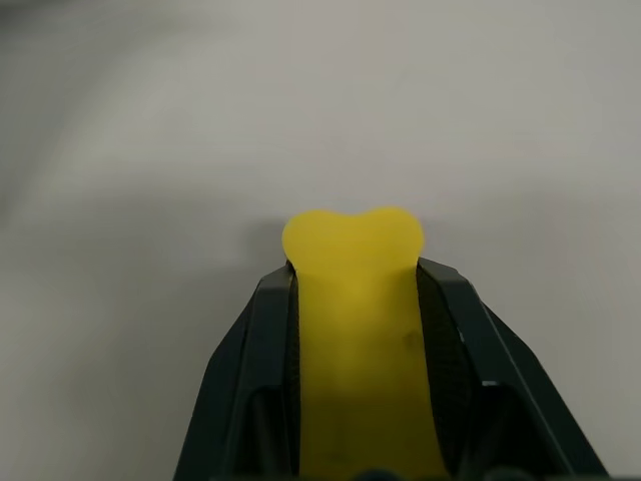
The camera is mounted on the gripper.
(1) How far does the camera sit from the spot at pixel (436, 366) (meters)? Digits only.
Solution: 0.077
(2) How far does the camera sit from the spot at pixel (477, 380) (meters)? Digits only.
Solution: 0.061
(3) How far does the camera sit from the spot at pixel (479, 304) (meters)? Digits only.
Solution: 0.072
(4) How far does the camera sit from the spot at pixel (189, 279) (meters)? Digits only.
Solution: 0.110
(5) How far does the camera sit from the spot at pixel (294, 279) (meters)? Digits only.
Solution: 0.087
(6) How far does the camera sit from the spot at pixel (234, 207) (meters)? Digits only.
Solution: 0.122
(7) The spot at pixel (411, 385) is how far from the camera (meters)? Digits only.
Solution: 0.082
